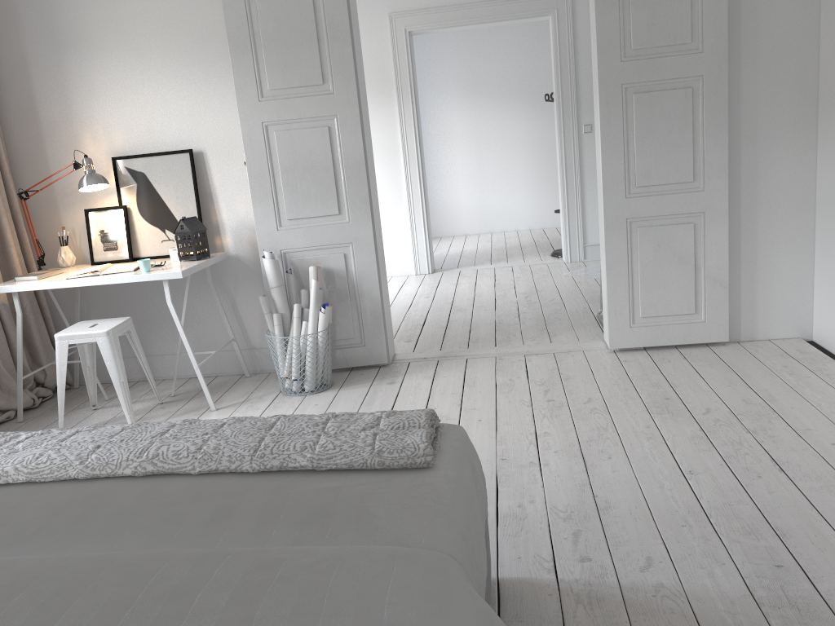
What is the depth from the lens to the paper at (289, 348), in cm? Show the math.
Edge pixels: (291, 317), (287, 379)
Physical size across the view ~ 35.1 cm
Size in pixels = sqrt((291 - 287)**2 + (379 - 317)**2) = 62 px
Focal length ~ 720 px
Depth = focal length * physical size / size in pixels = 720 * 35.1 / 62 = 407.6 cm
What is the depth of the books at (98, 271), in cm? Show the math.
Edge pixels: (70, 275), (139, 268)
Physical size across the view ~ 38.0 cm
Size in pixels = sqrt((139 - 70)**2 + (275 - 268)**2) = 69 px
Depth = focal length * physical size / size in pixels = 720 * 38.0 / 69 = 396.5 cm
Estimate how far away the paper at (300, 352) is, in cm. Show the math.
Edge pixels: (302, 321), (296, 392)
Physical size across the view ~ 40.4 cm
Size in pixels = sqrt((302 - 296)**2 + (392 - 321)**2) = 71 px
Depth = focal length * physical size / size in pixels = 720 * 40.4 / 71 = 409.7 cm
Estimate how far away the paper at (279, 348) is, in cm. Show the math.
Edge pixels: (276, 312), (283, 377)
Physical size across the view ~ 36.7 cm
Size in pixels = sqrt((283 - 276)**2 + (377 - 312)**2) = 65 px
Depth = focal length * physical size / size in pixels = 720 * 36.7 / 65 = 406.5 cm
